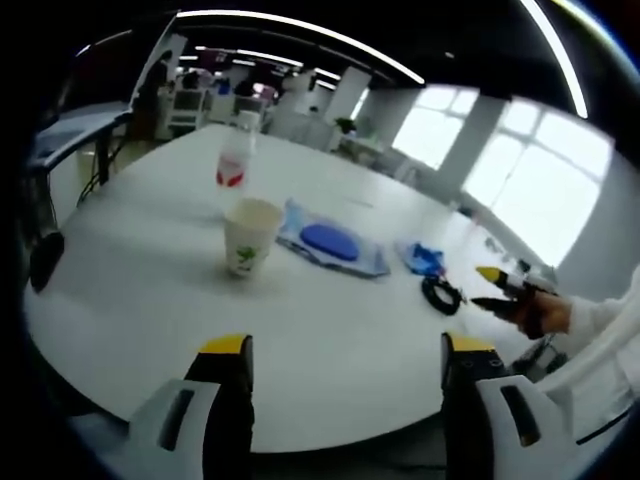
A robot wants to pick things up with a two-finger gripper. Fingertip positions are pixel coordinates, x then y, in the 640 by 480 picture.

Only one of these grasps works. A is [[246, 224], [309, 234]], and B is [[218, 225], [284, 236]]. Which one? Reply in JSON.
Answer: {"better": "B", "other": "finger_hits_object"}

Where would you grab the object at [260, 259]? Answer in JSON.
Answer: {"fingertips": [[216, 226], [286, 240]]}

